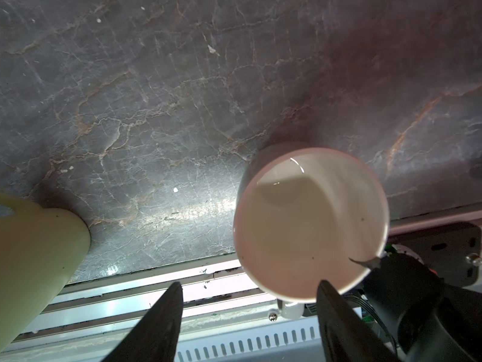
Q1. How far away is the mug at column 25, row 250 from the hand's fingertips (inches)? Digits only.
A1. 6.9

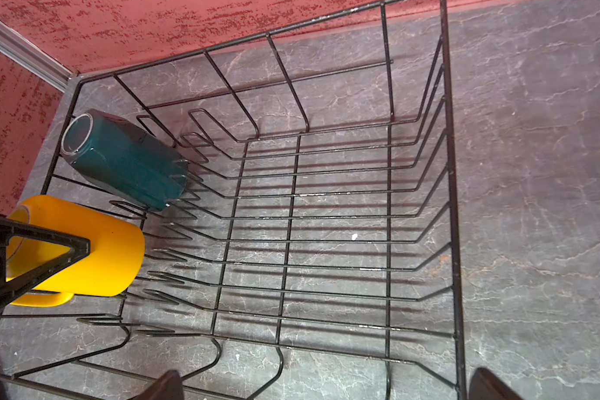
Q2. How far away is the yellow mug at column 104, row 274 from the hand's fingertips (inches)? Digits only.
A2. 11.5

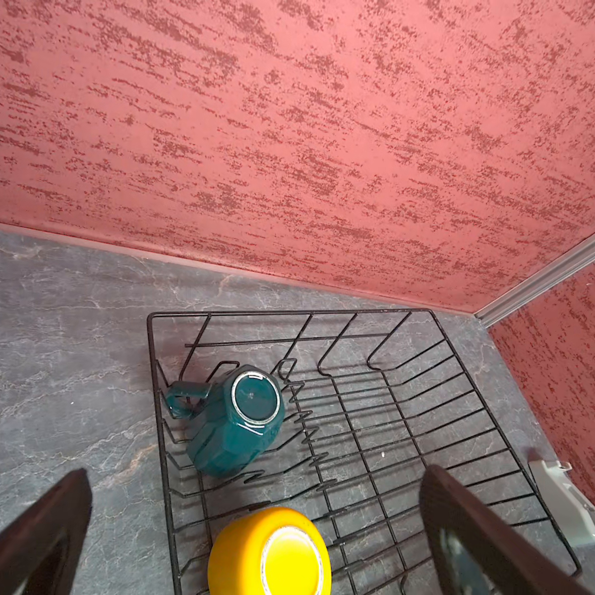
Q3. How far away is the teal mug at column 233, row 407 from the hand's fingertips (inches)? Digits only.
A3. 7.9

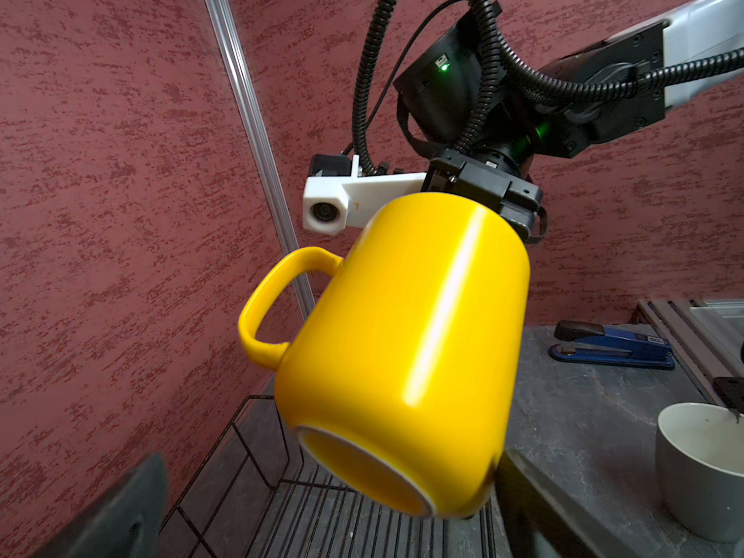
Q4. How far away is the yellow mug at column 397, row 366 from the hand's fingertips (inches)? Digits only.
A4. 1.3

